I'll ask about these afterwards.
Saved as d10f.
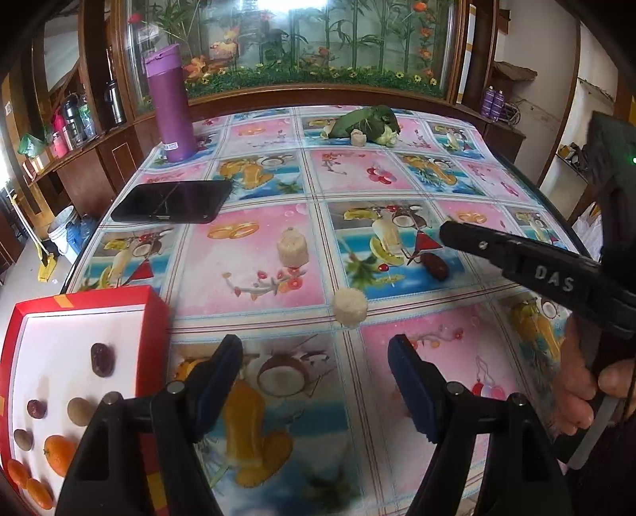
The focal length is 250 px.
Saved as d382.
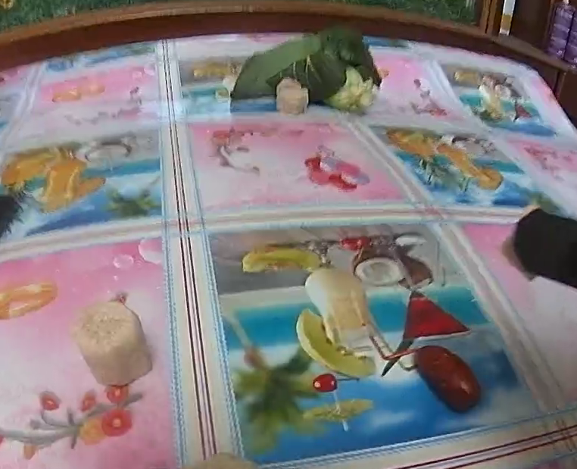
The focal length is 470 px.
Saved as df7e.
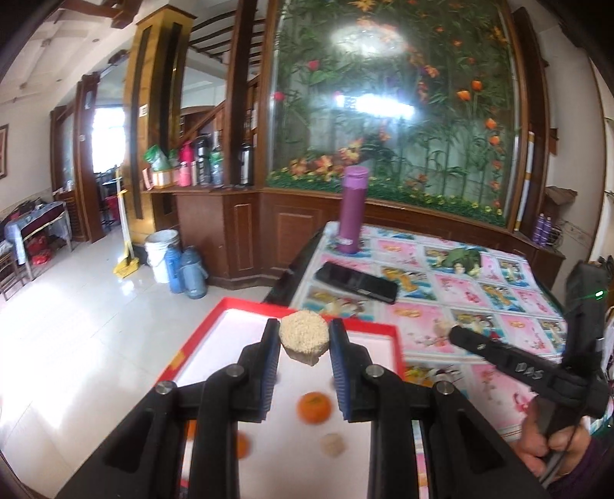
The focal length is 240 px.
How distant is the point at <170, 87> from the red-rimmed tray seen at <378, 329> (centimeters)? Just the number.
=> 235.2
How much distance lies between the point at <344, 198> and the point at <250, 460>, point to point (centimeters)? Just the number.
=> 55.2
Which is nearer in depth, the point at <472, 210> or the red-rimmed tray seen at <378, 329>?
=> red-rimmed tray seen at <378, 329>
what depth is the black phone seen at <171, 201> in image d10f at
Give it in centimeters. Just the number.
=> 25.5
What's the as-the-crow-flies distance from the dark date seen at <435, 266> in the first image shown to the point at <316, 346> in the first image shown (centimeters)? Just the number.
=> 12.5
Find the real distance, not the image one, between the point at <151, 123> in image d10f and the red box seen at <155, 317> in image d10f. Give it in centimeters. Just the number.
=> 133.5
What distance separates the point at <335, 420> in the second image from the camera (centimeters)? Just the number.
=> 15.5
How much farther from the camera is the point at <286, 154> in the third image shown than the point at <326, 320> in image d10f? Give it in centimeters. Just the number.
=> 126.6
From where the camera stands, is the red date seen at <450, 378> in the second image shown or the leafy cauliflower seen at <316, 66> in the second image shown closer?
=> red date
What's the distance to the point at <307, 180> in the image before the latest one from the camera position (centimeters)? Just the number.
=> 29.2
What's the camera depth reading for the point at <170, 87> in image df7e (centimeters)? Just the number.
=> 138.7
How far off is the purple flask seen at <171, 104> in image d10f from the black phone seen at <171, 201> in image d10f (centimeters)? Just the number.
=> 19.9
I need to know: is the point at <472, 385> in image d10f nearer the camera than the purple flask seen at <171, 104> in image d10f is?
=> yes
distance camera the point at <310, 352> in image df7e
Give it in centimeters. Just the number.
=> 10.7
